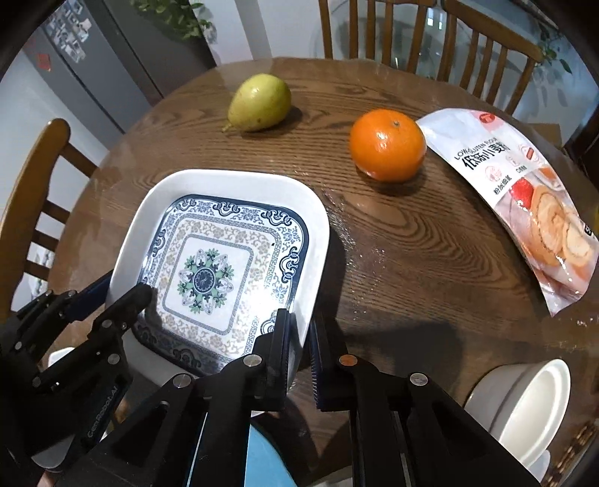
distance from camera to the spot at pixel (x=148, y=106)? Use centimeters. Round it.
around 69 centimeters
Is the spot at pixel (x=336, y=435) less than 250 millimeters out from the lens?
yes
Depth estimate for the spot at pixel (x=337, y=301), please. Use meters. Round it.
around 0.15 meters
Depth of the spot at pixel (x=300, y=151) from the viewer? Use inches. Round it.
around 8 inches
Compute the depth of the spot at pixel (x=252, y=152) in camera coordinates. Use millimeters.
around 206 millimeters
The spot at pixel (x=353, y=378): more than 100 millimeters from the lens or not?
no
